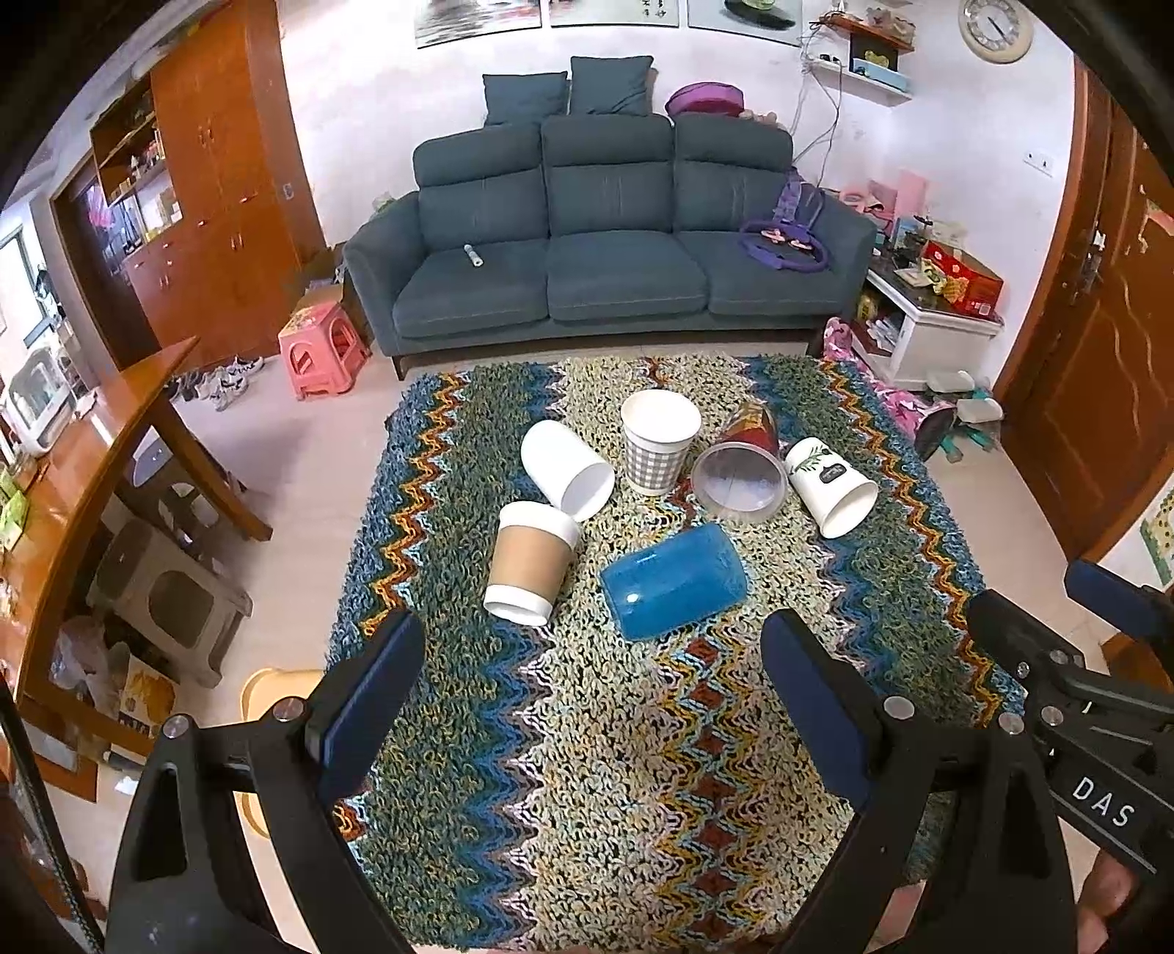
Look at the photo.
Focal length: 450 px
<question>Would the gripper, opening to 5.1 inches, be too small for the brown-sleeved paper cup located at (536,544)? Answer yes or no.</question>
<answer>no</answer>
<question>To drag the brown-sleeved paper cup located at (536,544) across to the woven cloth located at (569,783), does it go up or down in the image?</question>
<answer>down</answer>
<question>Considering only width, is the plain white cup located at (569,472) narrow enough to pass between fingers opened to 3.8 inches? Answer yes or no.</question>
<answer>yes</answer>
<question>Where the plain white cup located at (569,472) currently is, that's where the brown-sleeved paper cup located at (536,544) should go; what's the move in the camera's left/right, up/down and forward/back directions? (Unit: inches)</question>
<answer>0.9 inches to the right, 2.2 inches up, 1.7 inches forward</answer>
